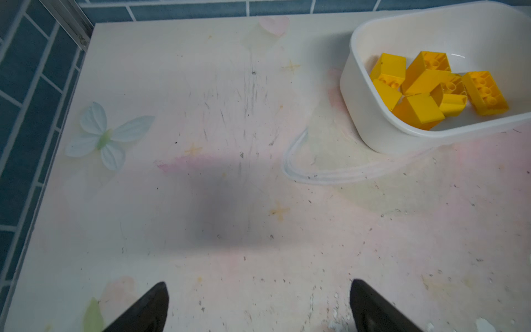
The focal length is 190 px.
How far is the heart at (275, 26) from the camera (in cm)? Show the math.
True span ≈ 4.7 cm
Edge pixels: (261, 27), (288, 26)
Span in the image = √((288 − 261)² + (27 − 26)²) = 27 px
Depth = focal length × true span ÷ span in the image = 190 × 4.7 ÷ 27 = 33.1 cm
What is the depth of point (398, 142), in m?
0.21
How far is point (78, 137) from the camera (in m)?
0.26
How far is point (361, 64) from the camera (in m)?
0.21
